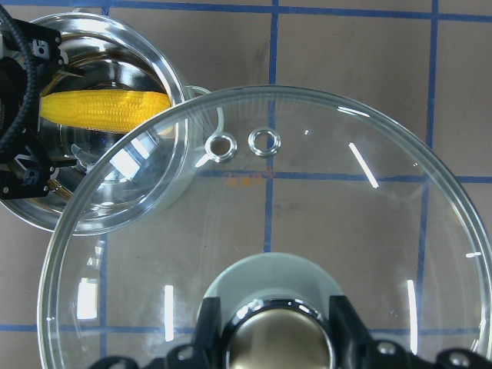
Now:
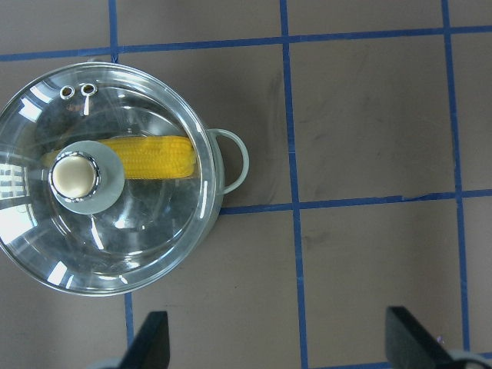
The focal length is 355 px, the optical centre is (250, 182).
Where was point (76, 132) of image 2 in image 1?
[60, 81]
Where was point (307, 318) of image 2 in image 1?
hidden
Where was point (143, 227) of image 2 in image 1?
[120, 181]
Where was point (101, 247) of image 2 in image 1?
hidden
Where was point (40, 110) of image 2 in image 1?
hidden
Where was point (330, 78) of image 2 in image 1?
[315, 52]
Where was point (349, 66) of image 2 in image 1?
[335, 42]
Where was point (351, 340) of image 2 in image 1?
hidden
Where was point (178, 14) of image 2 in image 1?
out of view
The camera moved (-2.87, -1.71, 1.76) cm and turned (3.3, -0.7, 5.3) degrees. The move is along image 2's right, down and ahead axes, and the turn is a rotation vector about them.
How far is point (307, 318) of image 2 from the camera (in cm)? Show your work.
In image 1: hidden, so can't triangulate
Estimated depth: about 49.3 cm
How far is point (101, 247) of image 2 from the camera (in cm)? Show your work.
In image 1: hidden, so can't triangulate
Estimated depth: about 43.2 cm
